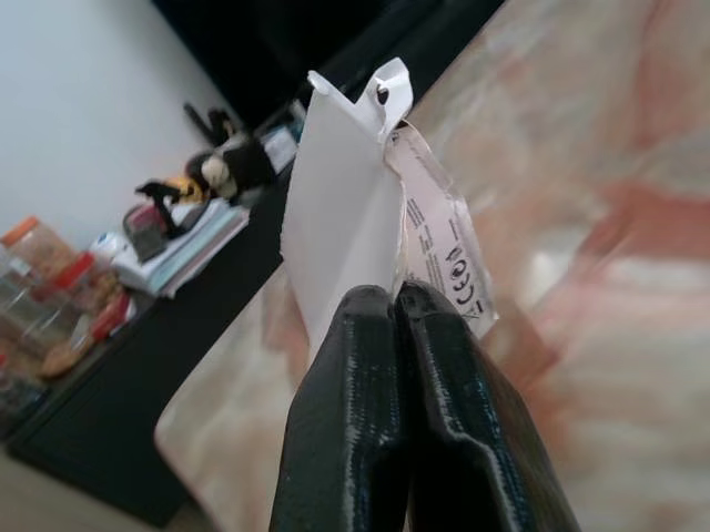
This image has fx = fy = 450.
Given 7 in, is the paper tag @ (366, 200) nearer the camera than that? Yes.
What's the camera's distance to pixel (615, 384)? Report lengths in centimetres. 11.1
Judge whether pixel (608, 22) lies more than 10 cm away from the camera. Yes.
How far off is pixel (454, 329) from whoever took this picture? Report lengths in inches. 2.8
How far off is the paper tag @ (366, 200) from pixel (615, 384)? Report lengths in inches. 3.1
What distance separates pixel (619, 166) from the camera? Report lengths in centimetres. 16.7
